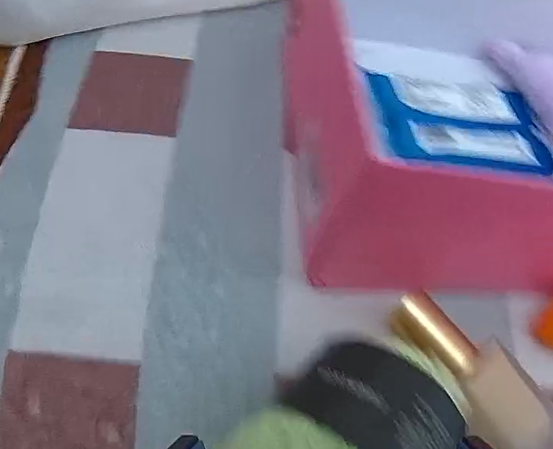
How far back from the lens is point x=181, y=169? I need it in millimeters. 325
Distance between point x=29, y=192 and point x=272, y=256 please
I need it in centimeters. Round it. 14
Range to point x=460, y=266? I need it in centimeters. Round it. 28
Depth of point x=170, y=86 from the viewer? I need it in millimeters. 356
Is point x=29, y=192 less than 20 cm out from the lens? No.
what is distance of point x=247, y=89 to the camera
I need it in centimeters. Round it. 37
